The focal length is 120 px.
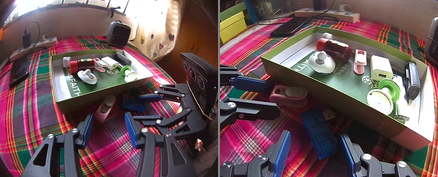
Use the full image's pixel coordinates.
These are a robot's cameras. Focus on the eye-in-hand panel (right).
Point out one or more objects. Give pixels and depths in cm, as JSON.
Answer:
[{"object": "pink clip", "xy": [288, 95], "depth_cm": 13.3}, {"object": "red-capped brown bottle", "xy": [335, 48], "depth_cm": 19.0}, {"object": "green box lid", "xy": [354, 106], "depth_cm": 11.9}]

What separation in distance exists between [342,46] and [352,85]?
0.063m

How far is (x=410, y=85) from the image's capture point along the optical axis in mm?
147

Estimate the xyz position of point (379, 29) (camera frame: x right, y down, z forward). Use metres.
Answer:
(0.169, -0.193, 0.349)

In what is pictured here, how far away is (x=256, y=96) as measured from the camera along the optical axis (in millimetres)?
159

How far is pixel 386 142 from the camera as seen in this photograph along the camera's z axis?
0.119 meters

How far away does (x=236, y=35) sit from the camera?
0.390 m

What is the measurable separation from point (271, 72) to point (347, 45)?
4.83 inches

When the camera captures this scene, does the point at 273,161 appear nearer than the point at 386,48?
Yes

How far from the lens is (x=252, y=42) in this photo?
0.974 feet

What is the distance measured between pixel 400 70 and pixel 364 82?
86 mm

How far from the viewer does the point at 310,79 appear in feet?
0.428

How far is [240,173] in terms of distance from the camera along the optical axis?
0.163 ft

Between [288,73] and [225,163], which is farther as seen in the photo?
[288,73]

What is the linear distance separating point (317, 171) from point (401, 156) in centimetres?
9.4

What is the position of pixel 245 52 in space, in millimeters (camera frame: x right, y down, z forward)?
(-213, -100, 259)

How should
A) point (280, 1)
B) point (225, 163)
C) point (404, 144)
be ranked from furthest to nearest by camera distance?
point (280, 1) → point (404, 144) → point (225, 163)

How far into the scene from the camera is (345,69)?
19.5cm
